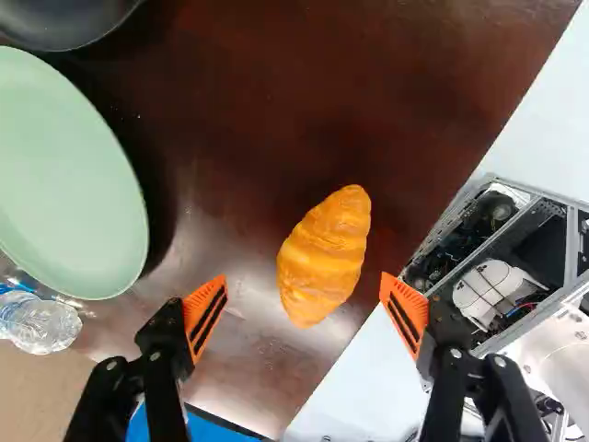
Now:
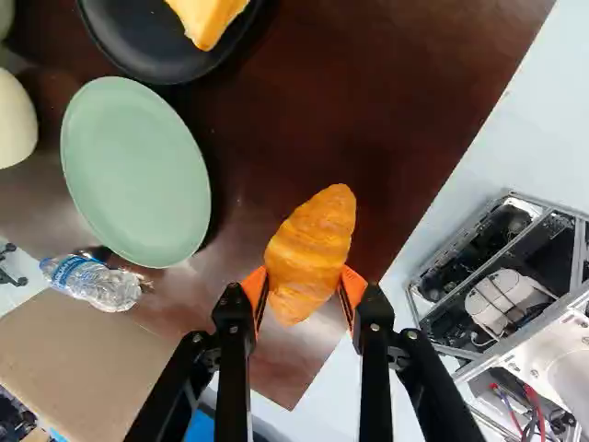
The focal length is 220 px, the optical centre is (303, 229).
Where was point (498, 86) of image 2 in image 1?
[541, 49]
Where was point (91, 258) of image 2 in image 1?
[18, 284]
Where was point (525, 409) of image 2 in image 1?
hidden
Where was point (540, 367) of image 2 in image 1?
[533, 363]
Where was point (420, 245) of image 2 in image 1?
hidden
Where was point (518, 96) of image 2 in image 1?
hidden
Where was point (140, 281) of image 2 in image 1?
[79, 311]
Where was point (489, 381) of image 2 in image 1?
hidden
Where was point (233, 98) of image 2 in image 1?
[163, 66]
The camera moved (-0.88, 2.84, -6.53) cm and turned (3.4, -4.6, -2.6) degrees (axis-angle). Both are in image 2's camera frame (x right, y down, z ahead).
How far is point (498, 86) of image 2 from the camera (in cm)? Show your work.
In image 1: (541, 49)
Lens distortion: too large to triangulate
Estimated depth ≈ 18.6 cm
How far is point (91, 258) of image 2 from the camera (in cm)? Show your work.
In image 1: (18, 284)
Lens distortion: too large to triangulate
Estimated depth ≈ 40.1 cm
